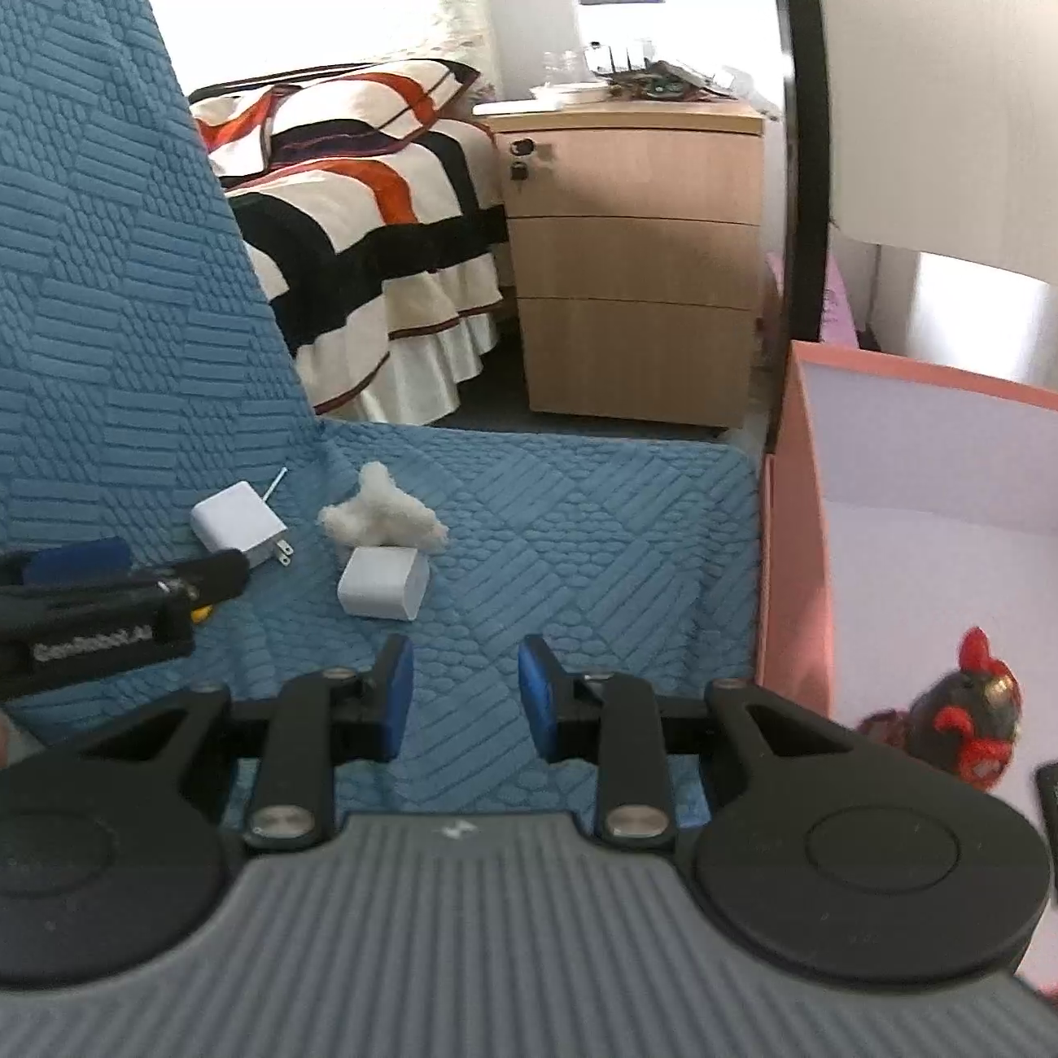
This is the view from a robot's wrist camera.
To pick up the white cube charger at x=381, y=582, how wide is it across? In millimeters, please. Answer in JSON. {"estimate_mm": 52}
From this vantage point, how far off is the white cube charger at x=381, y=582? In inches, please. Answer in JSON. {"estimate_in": 13.6}
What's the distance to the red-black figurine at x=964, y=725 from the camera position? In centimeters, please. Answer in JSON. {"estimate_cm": 15.2}
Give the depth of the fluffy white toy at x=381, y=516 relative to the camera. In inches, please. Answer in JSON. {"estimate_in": 14.5}
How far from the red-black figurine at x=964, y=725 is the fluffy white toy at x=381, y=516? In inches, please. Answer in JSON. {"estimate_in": 12.8}
